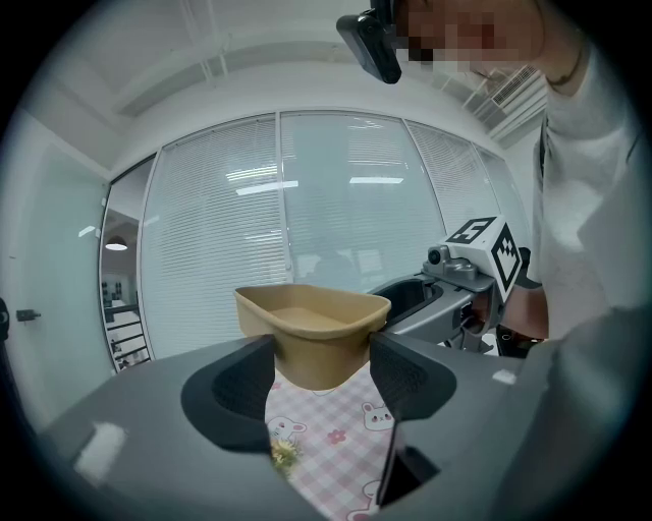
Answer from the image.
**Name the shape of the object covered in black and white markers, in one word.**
Cube

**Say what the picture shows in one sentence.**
A wide-angle view shows a gripper holding a tan container over a checked, rabbit-patterned surface in a white room, with a person at the right.

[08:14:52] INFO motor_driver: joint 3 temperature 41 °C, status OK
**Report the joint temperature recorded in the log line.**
41 °C

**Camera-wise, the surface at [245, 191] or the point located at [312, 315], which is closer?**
the point located at [312, 315]

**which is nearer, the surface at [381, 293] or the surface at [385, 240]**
the surface at [381, 293]

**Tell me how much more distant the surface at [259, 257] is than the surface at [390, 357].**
71.3 cm

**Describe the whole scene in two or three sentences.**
A gripper with dark finger pads holds a tan, open-topped container above a pink and white checked surface printed with cartoon rabbits. Behind it is a white room with large glass panels and blinds, and a door on the left. On the right, a person in a light-coloured top leans in near another device that carries a cube with black and white markers.

